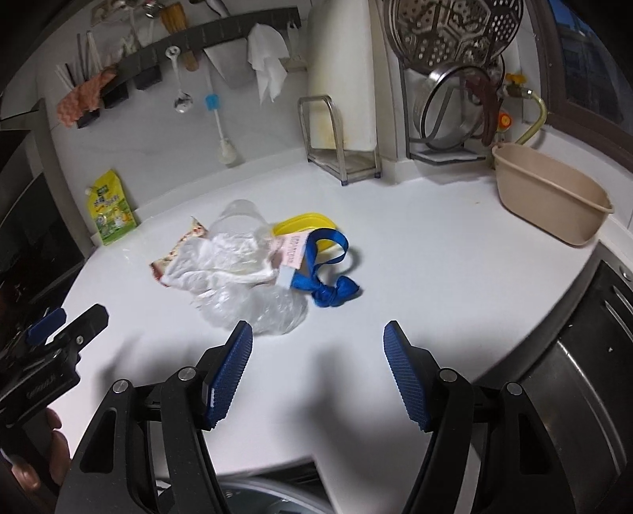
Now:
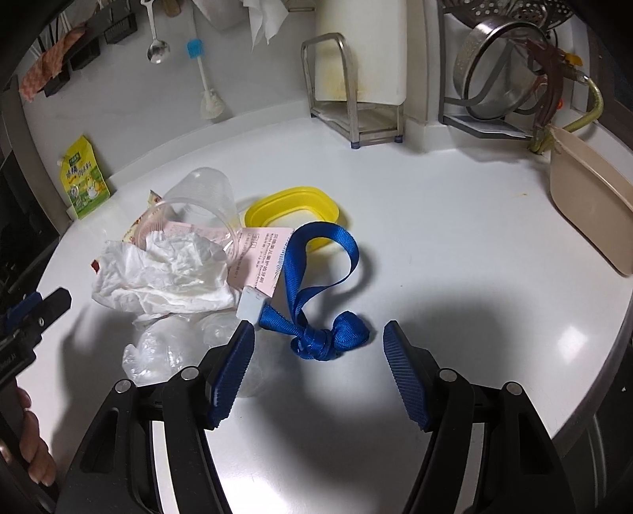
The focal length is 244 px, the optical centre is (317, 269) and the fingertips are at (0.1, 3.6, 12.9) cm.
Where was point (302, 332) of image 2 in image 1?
[318, 286]
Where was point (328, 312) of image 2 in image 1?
[332, 279]
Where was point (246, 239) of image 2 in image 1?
[277, 242]
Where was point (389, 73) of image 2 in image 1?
[364, 127]
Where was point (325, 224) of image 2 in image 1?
[328, 230]
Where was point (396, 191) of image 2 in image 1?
[375, 213]
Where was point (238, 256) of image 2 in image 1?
[274, 252]
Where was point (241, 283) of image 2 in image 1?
[277, 265]
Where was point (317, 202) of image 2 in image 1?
[321, 222]
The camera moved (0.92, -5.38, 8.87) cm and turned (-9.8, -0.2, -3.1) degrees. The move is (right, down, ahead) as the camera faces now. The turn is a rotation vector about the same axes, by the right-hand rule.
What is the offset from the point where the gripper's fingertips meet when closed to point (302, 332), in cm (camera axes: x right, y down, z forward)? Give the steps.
In image 1: (318, 286)
Lens distortion: small
Without the rotation = (318, 286) rotated by (9.8, 0.2, 3.1) degrees = (319, 244)
Shift in y = 244 - 332 = -88 px
Pixels from centre = 244 - 269 = -25 px
Depth = (focal length * move down - pixels from centre * move ahead) / shift = (244 * (-5.38) - (-25) * 8.87) / (-88) = (-1312.72 - (-221.75)) / (-88) = -1090.97 / (-88) = 12.4 cm
Right of the camera = (x - centre x) * depth / focal length = (302 - 317) * 12.4 / 244 = -0.8 cm
Down from the camera = (y - centre y) * depth / focal length = (332 - 269) * 12.4 / 244 = 3.2 cm
From the fingertips = (right, down, depth) - fingertips = (-0.8, 3.2, 12.4) - (0.1, 3.6, 12.9) = (-0.9, -0.4, -0.5) cm
If I closed now, would that point be between the fingertips? yes
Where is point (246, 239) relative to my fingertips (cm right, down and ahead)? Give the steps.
In image 1: (277, 242)
Lens distortion: small
Without the rotation = (277, 242) rotated by (9.8, 0.2, 3.1) degrees = (279, 196)
Shift in y = 196 - 239 = -43 px
Pixels from centre = 196 - 269 = -73 px
Depth = (focal length * move down - pixels from centre * move ahead) / shift = (244 * (-5.38) - (-73) * 8.87) / (-43) = (-1312.72 - (-647.51)) / (-43) = -665.21 / (-43) = 15.5 cm
Right of the camera ≈ -4.7 cm
Down from the camera ≈ -2.0 cm
From the fingertips = (right, down, depth) - fingertips = (-4.7, -2.0, 15.5) - (0.1, 3.6, 12.9) = (-4.8, -5.6, 2.6) cm
If I closed now, would that point be between the fingertips? no
